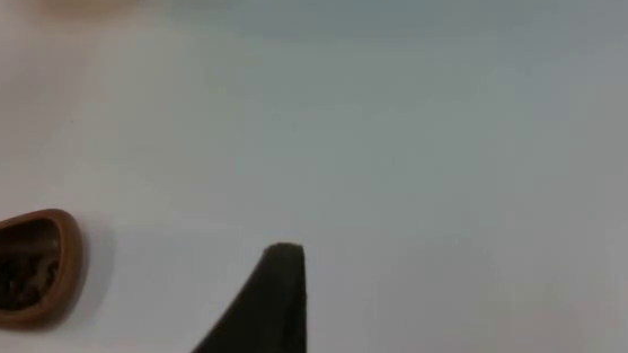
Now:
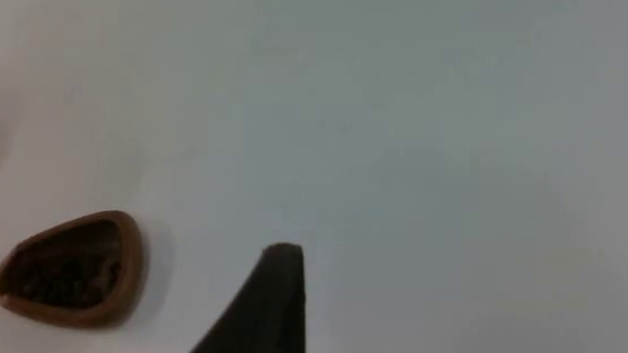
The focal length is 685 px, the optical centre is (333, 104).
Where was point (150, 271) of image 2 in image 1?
[90, 271]
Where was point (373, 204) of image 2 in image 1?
[322, 203]
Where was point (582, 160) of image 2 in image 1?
[530, 161]
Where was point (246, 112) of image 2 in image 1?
[195, 108]
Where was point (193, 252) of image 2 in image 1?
[136, 251]
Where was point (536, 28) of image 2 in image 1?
[489, 30]
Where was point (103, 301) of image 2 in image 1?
[39, 302]
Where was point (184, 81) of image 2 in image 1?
[132, 76]
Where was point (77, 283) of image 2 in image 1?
[13, 283]
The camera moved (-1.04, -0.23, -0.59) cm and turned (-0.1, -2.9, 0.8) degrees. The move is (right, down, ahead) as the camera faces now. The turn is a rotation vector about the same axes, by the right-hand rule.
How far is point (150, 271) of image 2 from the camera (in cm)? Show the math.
In image 1: (90, 271)
Lens distortion: small
Corrected for the turn = (90, 271) rotated by (0.1, 2.9, -0.8) degrees = (131, 270)
Disparity in x = 131 - 150 = -19 px
Pixels from centre = 131 - 333 = -202 px
Depth = (focal length * move right - pixels from centre * move ahead) / disparity = (685 * (-1.04) - (-202) * (-0.59)) / (-19) = (-712.4 - 119.18) / (-19) = -831.58 / (-19) = 43.8 cm
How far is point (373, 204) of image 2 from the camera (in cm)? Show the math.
In image 1: (322, 203)
Lens distortion: small
Corrected for the turn = (322, 203) rotated by (0.1, 2.9, -0.8) degrees = (358, 202)
Disparity in x = 358 - 373 = -15 px
Pixels from centre = 358 - 333 = 25 px
Depth = (focal length * move right - pixels from centre * move ahead) / disparity = (685 * (-1.04) - 25 * (-0.59)) / (-15) = (-712.4 - (-14.75)) / (-15) = -697.65 / (-15) = 46.5 cm
